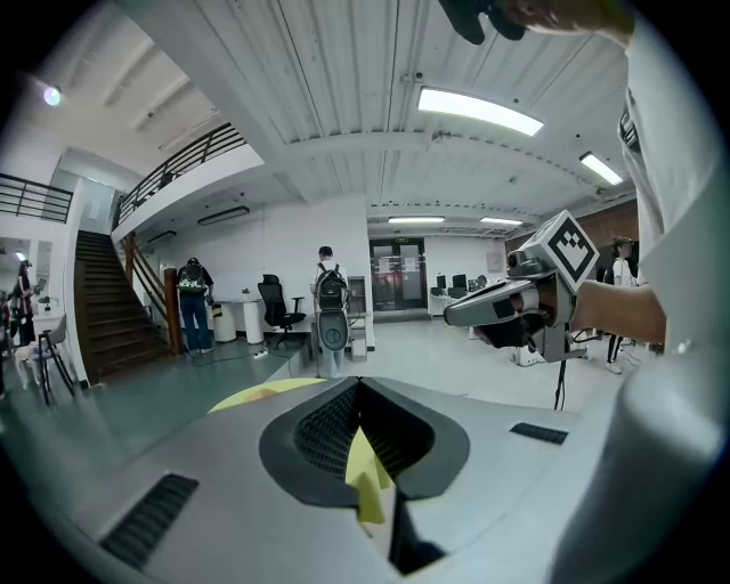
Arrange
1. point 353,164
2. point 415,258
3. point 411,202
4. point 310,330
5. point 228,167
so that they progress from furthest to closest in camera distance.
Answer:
1. point 415,258
2. point 411,202
3. point 310,330
4. point 353,164
5. point 228,167

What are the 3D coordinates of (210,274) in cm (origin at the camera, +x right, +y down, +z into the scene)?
(-316.5, -36.5, 291.8)

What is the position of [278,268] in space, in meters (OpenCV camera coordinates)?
(-1.477, -0.415, 2.902)

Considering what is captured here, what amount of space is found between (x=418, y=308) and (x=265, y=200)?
4.38 m

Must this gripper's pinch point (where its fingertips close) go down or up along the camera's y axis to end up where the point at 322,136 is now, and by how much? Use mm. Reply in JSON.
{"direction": "up", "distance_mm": 1818}

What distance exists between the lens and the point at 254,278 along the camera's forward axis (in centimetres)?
291.0

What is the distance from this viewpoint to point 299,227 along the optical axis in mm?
2892

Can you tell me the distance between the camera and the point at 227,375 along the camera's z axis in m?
1.43

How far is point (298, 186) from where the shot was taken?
7.306 feet

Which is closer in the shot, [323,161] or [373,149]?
[373,149]

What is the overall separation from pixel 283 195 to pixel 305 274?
4.986ft

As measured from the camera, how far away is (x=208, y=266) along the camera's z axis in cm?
291.2

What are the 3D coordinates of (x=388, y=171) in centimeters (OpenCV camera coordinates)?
(42.7, -187.2, 233.4)

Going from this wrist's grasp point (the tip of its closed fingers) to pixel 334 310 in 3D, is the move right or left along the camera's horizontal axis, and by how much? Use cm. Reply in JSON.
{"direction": "left", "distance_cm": 31.0}

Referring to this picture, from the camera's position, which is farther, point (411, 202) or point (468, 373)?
point (411, 202)

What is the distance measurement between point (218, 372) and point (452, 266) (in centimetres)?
531.6

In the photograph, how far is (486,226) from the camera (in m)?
3.91

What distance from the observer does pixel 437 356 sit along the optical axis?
2.43 metres

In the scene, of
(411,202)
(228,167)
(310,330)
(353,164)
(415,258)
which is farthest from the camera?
(415,258)

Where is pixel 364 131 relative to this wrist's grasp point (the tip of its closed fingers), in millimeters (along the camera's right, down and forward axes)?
(31, -1856, 1402)

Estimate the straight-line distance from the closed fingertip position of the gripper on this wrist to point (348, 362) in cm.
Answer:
261.4

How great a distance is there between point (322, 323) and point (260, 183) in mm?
2405

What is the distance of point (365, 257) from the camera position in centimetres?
289.9

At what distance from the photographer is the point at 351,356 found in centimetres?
255.5

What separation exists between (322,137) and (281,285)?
2348mm

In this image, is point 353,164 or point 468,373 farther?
point 353,164

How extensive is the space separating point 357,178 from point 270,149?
4.852 feet
